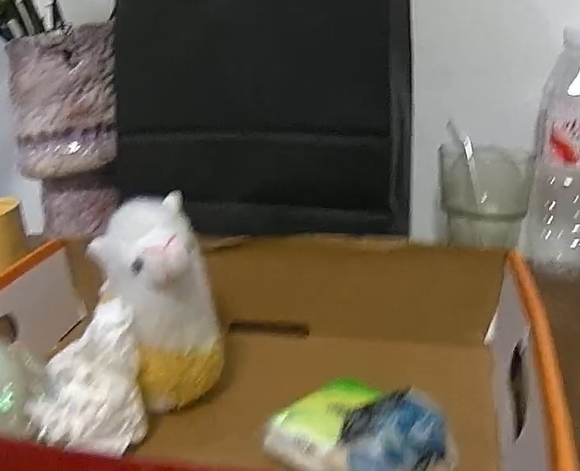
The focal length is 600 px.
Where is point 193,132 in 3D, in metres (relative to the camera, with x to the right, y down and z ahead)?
(-0.084, -0.092, 0.521)

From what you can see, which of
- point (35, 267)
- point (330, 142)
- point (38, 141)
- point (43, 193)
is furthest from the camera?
point (43, 193)

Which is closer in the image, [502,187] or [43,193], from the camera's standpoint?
[502,187]

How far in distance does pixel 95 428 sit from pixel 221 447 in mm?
71

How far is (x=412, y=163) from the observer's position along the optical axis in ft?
1.876

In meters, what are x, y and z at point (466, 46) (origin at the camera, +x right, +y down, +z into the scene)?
(0.156, -0.182, 0.527)

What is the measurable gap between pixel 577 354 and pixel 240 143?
1.028ft

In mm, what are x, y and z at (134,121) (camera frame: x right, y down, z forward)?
(-141, -107, 532)

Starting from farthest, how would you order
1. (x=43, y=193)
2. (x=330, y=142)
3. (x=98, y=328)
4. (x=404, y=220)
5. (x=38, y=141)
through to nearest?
(x=43, y=193)
(x=38, y=141)
(x=404, y=220)
(x=330, y=142)
(x=98, y=328)

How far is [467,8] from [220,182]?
0.274 metres

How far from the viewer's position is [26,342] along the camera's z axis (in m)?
0.389

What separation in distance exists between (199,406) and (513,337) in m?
0.186

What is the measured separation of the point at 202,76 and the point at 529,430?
390 mm

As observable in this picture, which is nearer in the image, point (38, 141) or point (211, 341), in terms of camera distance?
point (211, 341)

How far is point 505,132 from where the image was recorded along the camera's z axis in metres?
0.538

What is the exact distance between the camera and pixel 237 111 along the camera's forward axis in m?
0.500

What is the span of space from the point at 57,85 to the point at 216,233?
218mm

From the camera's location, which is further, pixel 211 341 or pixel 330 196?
pixel 330 196

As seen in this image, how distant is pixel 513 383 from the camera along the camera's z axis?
0.288 m

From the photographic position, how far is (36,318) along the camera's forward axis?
404 millimetres

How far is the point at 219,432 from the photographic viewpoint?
0.319m

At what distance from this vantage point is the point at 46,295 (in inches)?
16.48

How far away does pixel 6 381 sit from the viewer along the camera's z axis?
28.8cm
